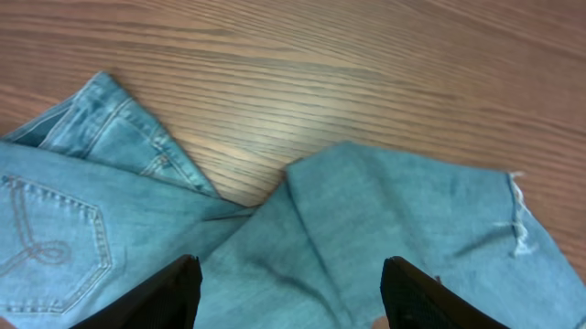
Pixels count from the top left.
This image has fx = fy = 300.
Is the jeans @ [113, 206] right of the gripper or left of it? Left
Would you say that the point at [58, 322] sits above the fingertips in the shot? No
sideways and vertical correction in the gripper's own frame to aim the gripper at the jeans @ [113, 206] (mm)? 183 millimeters to the left, 95 millimeters down
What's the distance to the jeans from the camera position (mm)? 302 millimeters
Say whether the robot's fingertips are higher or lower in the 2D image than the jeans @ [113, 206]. Lower
